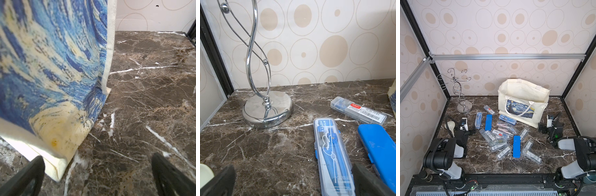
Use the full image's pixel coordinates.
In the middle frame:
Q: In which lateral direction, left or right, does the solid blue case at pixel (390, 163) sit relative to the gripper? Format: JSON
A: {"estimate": "right"}
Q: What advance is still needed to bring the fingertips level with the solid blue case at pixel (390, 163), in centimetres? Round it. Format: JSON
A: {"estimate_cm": 6}
